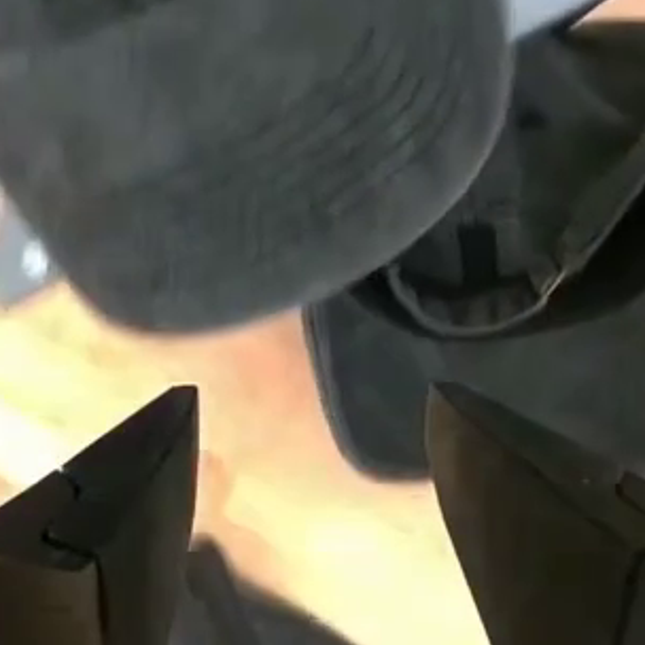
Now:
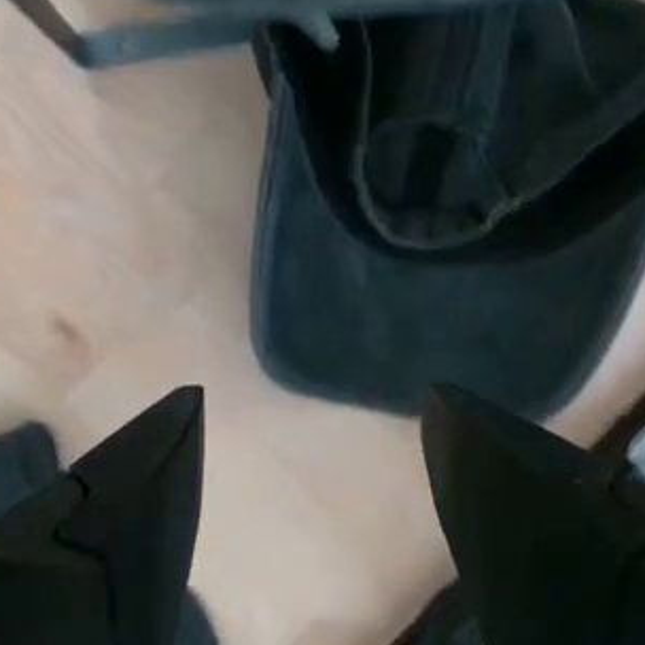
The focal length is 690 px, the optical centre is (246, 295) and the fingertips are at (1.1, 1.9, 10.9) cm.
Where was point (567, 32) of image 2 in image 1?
[571, 89]
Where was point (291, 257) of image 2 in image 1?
[363, 382]
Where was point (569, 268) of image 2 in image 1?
out of view
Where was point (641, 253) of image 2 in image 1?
out of view
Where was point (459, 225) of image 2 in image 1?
[517, 303]
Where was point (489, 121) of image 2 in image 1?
[515, 206]
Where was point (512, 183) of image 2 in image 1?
[556, 255]
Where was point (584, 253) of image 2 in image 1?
out of view
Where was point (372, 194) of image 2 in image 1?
[422, 299]
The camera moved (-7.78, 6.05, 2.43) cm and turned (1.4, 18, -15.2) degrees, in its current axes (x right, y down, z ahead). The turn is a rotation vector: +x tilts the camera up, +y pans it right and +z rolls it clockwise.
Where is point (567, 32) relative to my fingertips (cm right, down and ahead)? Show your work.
Match in image 1: (571, 89)
Lens distortion: small
Corrected for the turn = (571, 89) rotated by (-1.4, -18, 15.2) degrees = (369, 182)
Parallax in x = 369 - 567 = -198 px
Pixels from centre = 369 - 246 = 123 px
Depth = (focal length × move right - pixels from centre × move ahead) / parallax = (690 × (-7.78) - 123 × 2.43) / (-198) = (-5368.2 - 298.89) / (-198) = -5667.09 / (-198) = 28.6 cm
Right of the camera = (x - centre x) × depth / focal length = (567 - 246) × 28.6 / 690 = 13.3 cm
Down from the camera = (y - centre y) × depth / focal length = (32 - 295) × 28.6 / 690 = -10.9 cm
Offset = (right, down, depth) - fingertips = (13.3, -10.9, 28.6) - (1.1, 1.9, 10.9) = (12.2, -12.8, 17.7) cm
Between the fingers? no
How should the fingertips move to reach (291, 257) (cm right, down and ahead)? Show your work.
Match in image 1: (363, 382)
Lens distortion: small
Corrected for the turn = (363, 382) rotated by (-1.4, -18, 15.2) degrees = (117, 398)
Parallax in x = 117 - 291 = -174 px
Pixels from centre = 117 - 246 = -129 px
Depth = (focal length × move right - pixels from centre × move ahead) / parallax = (690 × (-7.78) - (-129) × 2.43) / (-174) = (-5368.2 - (-313.47)) / (-174) = -5054.73 / (-174) = 29.1 cm
Right of the camera = (x - centre x) × depth / focal length = (291 - 246) × 29.1 / 690 = 1.9 cm
Down from the camera = (y - centre y) × depth / focal length = (257 - 295) × 29.1 / 690 = -1.6 cm
Offset = (right, down, depth) - fingertips = (1.9, -1.6, 29.1) - (1.1, 1.9, 10.9) = (0.8, -3.5, 18.2) cm
Between the fingers? no
